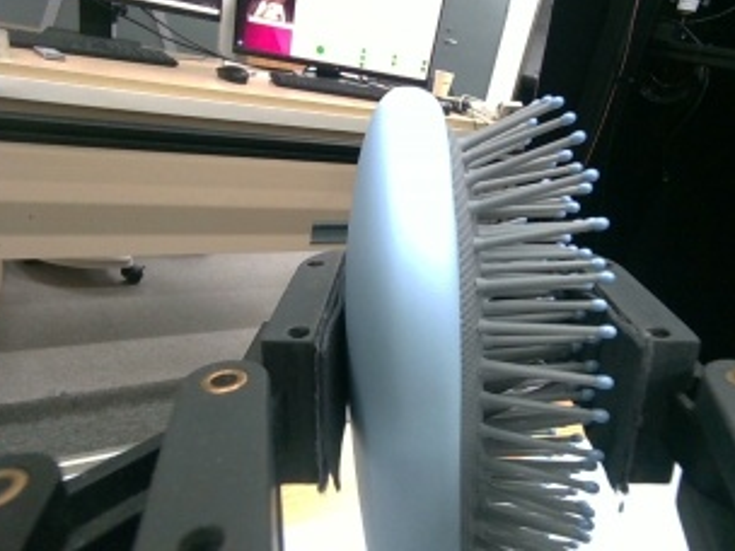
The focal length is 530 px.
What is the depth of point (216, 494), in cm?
5.3
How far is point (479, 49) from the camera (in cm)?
444.7
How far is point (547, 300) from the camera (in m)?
0.089
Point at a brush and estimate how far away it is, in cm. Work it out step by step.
Location: (475, 305)
Edges: (346, 320), (600, 320)
Apparent size = 600 − 346 = 254 px
True size ≈ 4.3 cm
Depth = focal length × true size ÷ apparent size = 530 × 4.3 ÷ 254 = 9.0 cm
